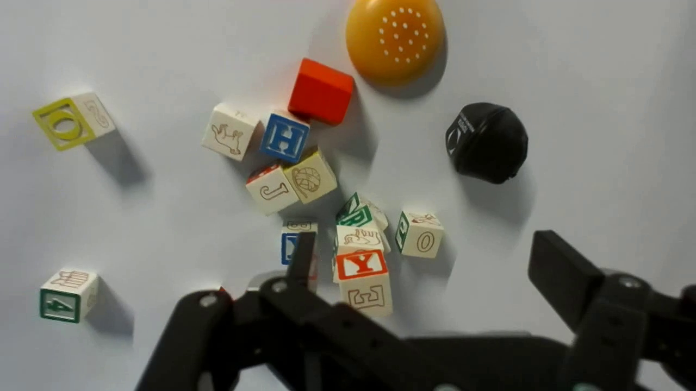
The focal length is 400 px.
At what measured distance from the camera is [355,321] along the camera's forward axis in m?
0.093

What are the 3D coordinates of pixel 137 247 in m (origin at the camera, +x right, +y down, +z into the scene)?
(-0.182, 0.042, 0.341)

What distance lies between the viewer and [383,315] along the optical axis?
241 mm

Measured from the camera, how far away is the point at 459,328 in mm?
396

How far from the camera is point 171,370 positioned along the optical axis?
8.4 centimetres

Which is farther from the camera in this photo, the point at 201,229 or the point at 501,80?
the point at 201,229

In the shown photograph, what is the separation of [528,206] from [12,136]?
0.417 m

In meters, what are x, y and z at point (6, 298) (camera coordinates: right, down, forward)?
(-0.303, 0.089, 0.352)

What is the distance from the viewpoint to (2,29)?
0.272 m

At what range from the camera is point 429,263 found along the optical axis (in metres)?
0.366

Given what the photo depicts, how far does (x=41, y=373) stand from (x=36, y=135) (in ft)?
0.789

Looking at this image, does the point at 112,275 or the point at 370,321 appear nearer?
the point at 370,321

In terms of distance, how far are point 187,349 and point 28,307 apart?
1.221 ft

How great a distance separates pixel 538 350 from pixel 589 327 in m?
0.012

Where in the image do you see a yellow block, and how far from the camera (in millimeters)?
[68,123], 268 millimeters

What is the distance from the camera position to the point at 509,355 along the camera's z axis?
0.296 ft

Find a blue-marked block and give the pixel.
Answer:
(289,247)

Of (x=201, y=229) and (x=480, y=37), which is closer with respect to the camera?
(x=480, y=37)

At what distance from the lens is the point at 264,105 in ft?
0.993
